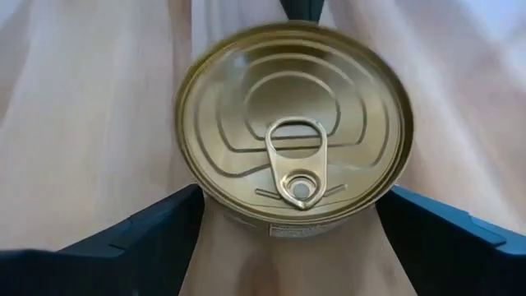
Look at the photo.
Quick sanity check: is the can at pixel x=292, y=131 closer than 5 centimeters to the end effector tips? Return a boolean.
True
